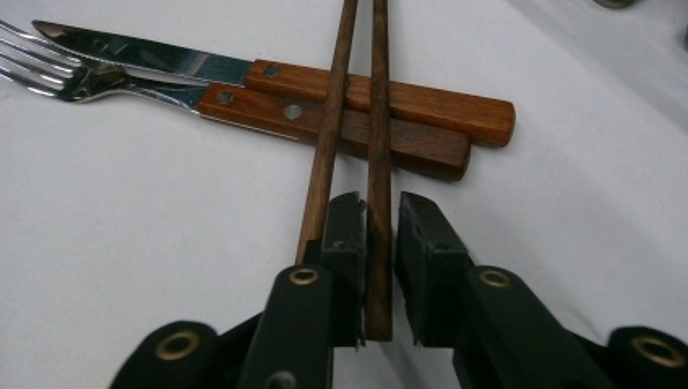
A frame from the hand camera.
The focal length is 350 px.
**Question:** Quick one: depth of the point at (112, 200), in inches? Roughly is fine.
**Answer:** roughly 5 in

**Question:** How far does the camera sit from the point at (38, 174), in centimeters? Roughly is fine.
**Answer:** roughly 13 cm

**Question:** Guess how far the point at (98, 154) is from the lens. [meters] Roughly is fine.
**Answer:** roughly 0.13 m

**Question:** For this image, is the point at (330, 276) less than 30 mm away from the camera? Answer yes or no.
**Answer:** no

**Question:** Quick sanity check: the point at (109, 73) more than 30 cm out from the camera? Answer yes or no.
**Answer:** no

